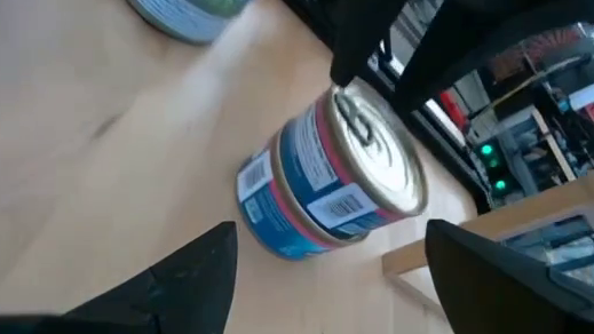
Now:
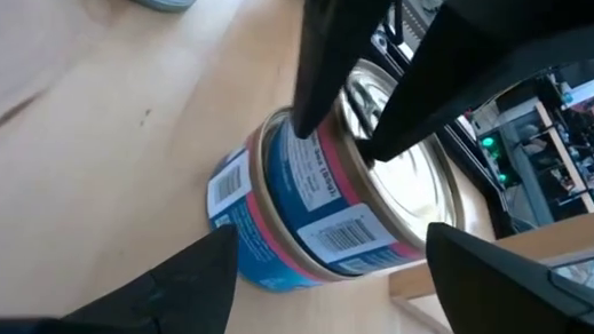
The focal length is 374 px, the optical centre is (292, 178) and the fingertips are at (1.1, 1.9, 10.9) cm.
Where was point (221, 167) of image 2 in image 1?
[247, 164]
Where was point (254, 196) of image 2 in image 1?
[275, 182]
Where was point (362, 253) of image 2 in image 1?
[355, 218]
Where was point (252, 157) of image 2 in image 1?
[272, 154]
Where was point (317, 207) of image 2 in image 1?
[321, 187]
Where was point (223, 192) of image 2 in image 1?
[250, 182]
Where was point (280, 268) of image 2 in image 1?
[295, 236]
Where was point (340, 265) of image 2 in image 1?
[339, 231]
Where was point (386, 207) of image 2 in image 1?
[370, 185]
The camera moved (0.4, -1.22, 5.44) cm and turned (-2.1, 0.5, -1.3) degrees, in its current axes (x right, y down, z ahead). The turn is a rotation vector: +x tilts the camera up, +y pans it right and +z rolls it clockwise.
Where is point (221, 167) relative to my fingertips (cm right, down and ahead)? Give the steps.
Match in image 1: (247, 164)
Lens distortion: small
Corrected for the turn = (247, 164) rotated by (2.1, -0.5, 1.3) degrees = (244, 149)
Parallax in x = 244 - 221 = 23 px
Pixels from centre = 244 - 292 = -48 px
Depth = (focal length * move right - pixels from centre * move ahead) / parallax = (374 * 0.4 - (-48) * 5.44) / 23 = (149.6 - (-261.12)) / 23 = 410.72 / 23 = 17.9 cm
Right of the camera = (x - centre x) * depth / focal length = (221 - 292) * 17.9 / 374 = -3.4 cm
Down from the camera = (y - centre y) * depth / focal length = (167 - 178) * 17.9 / 374 = -0.5 cm
Offset = (right, down, depth) - fingertips = (-3.4, -0.5, 17.9) - (1.1, 1.9, 10.9) = (-4.5, -2.4, 7.0) cm
Would the fingertips close on that exact spot? no
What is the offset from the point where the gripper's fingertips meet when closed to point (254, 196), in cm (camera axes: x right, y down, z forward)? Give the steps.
Match in image 1: (275, 182)
Lens distortion: small
Corrected for the turn = (275, 182) rotated by (2.1, -0.5, 1.3) degrees = (272, 168)
Parallax in y = 168 - 196 = -28 px
Pixels from centre = 168 - 178 = -10 px
Depth = (focal length * move down - pixels from centre * move ahead) / parallax = (374 * (-1.22) - (-10) * 5.44) / (-28) = (-456.28 - (-54.4)) / (-28) = -401.88 / (-28) = 14.4 cm
Right of the camera = (x - centre x) * depth / focal length = (254 - 292) * 14.4 / 374 = -1.5 cm
Down from the camera = (y - centre y) * depth / focal length = (196 - 178) * 14.4 / 374 = 0.7 cm
Offset = (right, down, depth) - fingertips = (-1.5, 0.7, 14.4) - (1.1, 1.9, 10.9) = (-2.6, -1.2, 3.5) cm
Would the fingertips close on that exact spot? no
